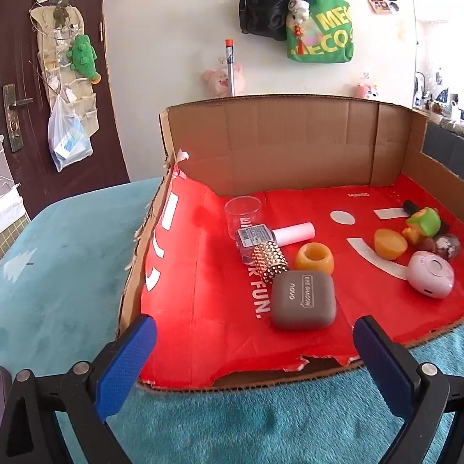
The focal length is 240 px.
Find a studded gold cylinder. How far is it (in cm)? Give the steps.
Position in the image: (271, 262)
Endpoints: (257, 267), (283, 255)
Size in the image = √((283 − 257)² + (267 − 255)²) = 29 px
Physical size ≈ 2.4 cm
Distance from the camera = focal length × physical size ÷ size in the image = 240 × 2.4 ÷ 29 = 19.9 cm
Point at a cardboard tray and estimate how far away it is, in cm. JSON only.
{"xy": [256, 143], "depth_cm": 28.7}
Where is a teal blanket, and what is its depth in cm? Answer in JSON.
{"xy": [306, 442], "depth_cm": 10.9}
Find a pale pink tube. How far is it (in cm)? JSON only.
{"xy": [299, 233], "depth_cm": 23.3}
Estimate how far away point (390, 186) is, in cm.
34.5
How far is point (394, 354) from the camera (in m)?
0.072
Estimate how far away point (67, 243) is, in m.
0.274
